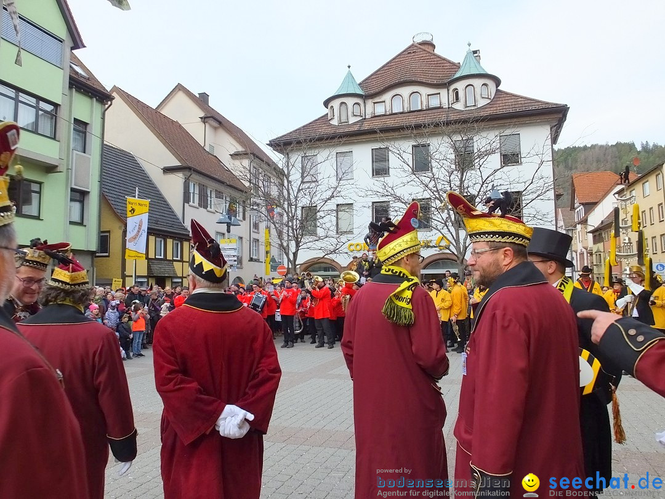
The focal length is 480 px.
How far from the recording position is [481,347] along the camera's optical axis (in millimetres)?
2330

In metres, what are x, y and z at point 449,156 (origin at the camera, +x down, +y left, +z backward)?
(-4.90, -6.17, -25.28)

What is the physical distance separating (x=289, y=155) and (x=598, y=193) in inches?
2182

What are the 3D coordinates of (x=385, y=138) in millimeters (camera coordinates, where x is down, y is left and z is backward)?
(-7011, -3321, -30141)

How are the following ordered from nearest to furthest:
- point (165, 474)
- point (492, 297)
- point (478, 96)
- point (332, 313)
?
point (492, 297) < point (165, 474) < point (332, 313) < point (478, 96)

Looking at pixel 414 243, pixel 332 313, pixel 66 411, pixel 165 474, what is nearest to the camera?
pixel 66 411

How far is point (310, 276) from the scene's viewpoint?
22.2 meters

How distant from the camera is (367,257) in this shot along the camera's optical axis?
9.66 meters

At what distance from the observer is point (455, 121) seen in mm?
24531

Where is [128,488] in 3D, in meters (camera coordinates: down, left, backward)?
(2.20, 1.89, -4.41)

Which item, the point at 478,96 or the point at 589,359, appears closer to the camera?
the point at 589,359

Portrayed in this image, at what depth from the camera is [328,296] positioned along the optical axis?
14.9 metres

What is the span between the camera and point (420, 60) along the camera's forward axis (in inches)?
1351

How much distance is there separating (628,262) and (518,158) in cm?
1568

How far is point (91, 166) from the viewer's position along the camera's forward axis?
22.7 metres

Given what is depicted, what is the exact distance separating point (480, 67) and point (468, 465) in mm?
30851

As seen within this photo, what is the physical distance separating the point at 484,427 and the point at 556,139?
29741mm

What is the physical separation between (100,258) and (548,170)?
81.3 feet

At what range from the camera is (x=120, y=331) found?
12.6m

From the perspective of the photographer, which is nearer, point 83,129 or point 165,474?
point 165,474

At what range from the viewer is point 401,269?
150 inches

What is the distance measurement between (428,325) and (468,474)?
3.58 ft
